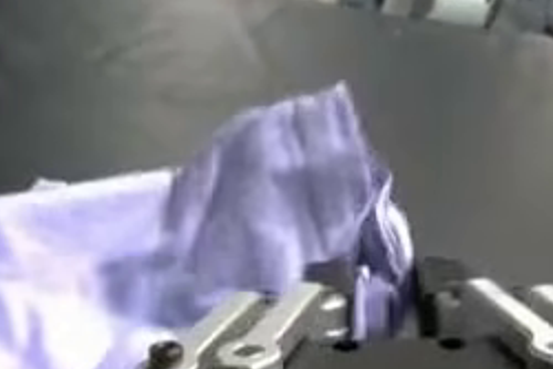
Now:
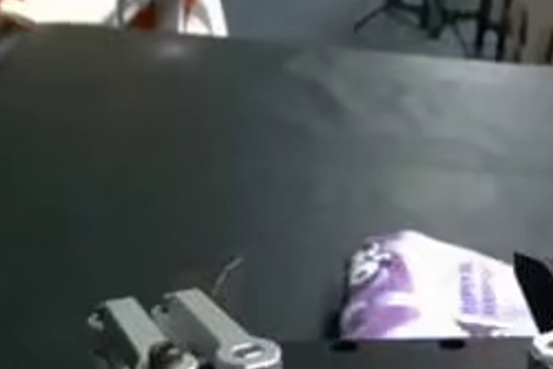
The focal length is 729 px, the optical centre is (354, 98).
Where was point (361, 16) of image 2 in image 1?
out of view
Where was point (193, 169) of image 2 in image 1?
out of view
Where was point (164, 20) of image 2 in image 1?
out of view
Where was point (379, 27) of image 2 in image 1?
out of view
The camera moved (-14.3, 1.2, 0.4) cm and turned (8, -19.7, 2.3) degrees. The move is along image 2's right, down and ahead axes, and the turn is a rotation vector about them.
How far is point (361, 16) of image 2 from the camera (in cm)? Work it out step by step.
Match in image 1: out of view, so can't triangulate
Depth ≈ 369.5 cm
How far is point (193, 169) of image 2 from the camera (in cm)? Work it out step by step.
Match in image 1: out of view, so can't triangulate
Depth ≈ 40.6 cm
